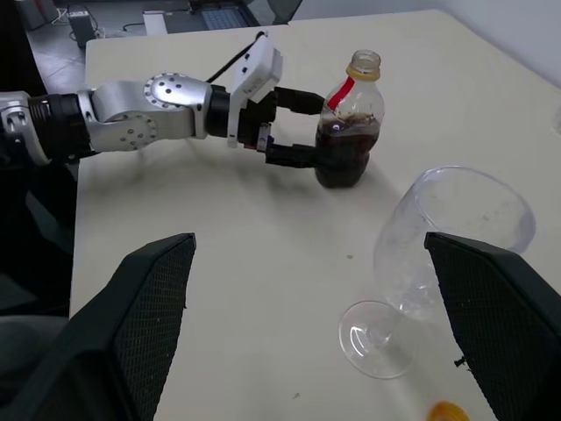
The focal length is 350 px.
In the real scene, the point at 109,196 and the point at 293,157 are separated by 21 cm, point to point.
For the point at 368,317 versus the point at 121,328, the deeper object is the point at 368,317.
The photo places the point at 521,239 at a depth of 16 cm.
